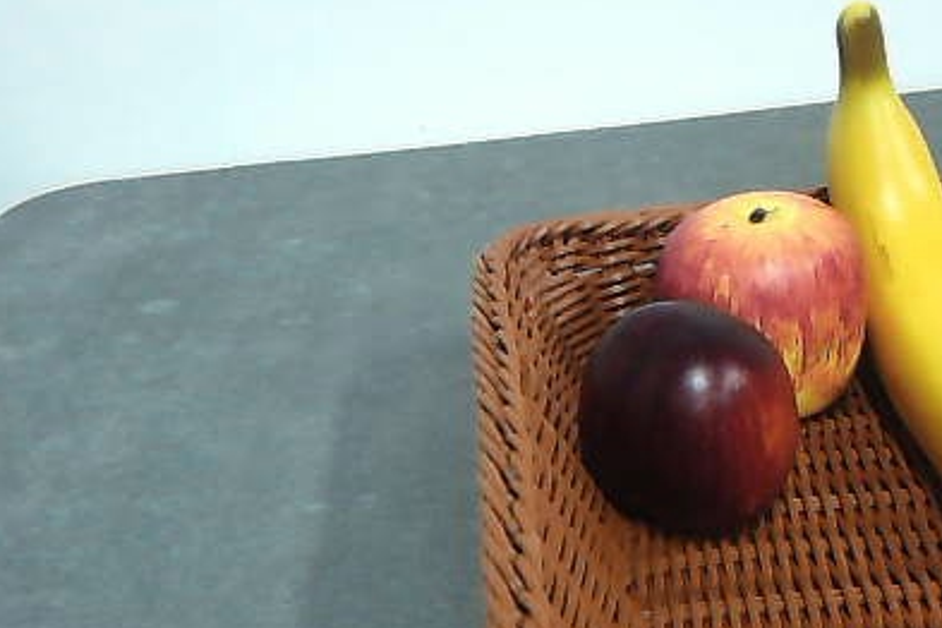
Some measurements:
Q1. Give your best guess for how wide the dark red-purple fruit is.
A) 12.0 in
B) 1.1 in
C) 2.5 in
D) 5.5 in
A1. C)

